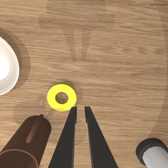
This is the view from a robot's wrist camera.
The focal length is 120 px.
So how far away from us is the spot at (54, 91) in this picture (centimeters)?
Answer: 27.5 cm
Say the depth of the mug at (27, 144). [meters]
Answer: 0.221 m
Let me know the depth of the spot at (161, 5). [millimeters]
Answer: 252 mm
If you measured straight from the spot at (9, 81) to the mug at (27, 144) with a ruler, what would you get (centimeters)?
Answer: 14.7 cm
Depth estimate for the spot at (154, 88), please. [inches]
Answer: 12.0 in
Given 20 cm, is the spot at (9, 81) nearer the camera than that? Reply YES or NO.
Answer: NO
